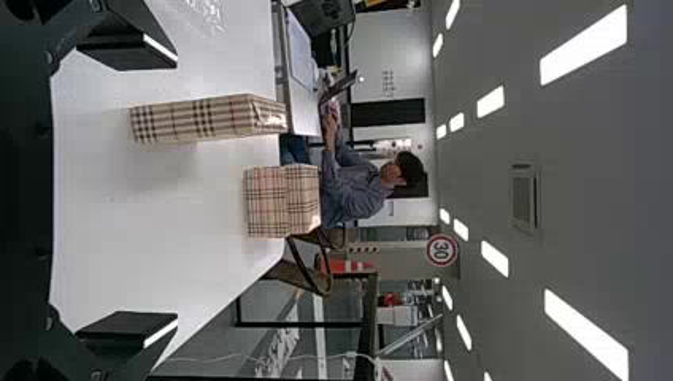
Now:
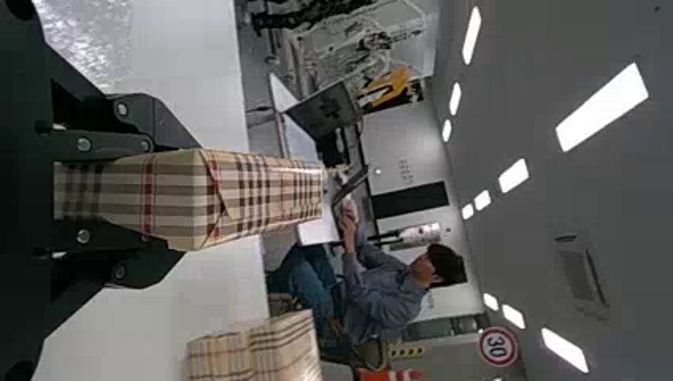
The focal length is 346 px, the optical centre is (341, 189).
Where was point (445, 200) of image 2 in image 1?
[422, 118]
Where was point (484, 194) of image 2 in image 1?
[460, 116]
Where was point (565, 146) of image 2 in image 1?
[544, 80]
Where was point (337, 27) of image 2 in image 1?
out of view
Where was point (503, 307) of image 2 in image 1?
[454, 221]
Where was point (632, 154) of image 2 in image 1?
[596, 97]
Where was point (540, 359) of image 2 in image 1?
[473, 265]
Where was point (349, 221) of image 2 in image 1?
[333, 121]
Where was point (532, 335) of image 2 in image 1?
[472, 246]
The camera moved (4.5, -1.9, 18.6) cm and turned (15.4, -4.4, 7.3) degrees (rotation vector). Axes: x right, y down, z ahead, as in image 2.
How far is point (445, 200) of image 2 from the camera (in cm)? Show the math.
In image 1: (422, 118)
Lens distortion: small
Without the rotation = (422, 118) rotated by (-15.4, 4.4, -7.3) degrees = (445, 200)
Shift in x = 445 − 445 = 0 px, too small to triangulate
Estimated depth ≈ 847.0 cm
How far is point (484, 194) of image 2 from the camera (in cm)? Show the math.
In image 1: (460, 116)
Lens distortion: small
Without the rotation = (460, 116) rotated by (-15.4, 4.4, -7.3) degrees = (483, 193)
Shift in x = 483 − 484 = -1 px, too small to triangulate
Estimated depth ≈ 595.5 cm
